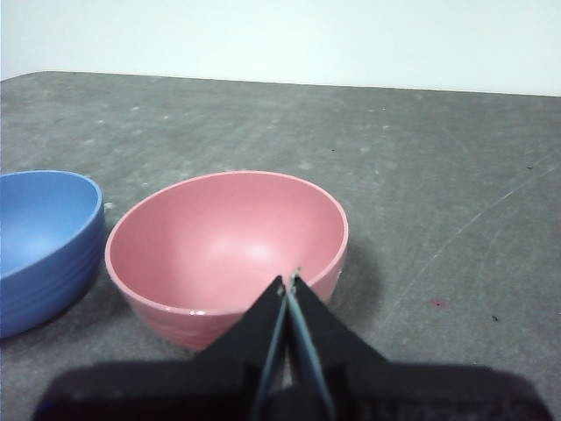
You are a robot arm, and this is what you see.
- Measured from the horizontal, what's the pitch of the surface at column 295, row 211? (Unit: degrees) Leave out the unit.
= 68
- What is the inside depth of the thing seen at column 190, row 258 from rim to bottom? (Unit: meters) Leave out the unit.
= 0.068
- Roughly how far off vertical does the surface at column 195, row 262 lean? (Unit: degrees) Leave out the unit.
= 44
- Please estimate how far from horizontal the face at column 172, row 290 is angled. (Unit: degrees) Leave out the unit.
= 46
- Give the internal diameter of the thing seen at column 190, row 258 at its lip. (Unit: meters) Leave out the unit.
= 0.144
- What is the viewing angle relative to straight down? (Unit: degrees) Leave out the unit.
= 57
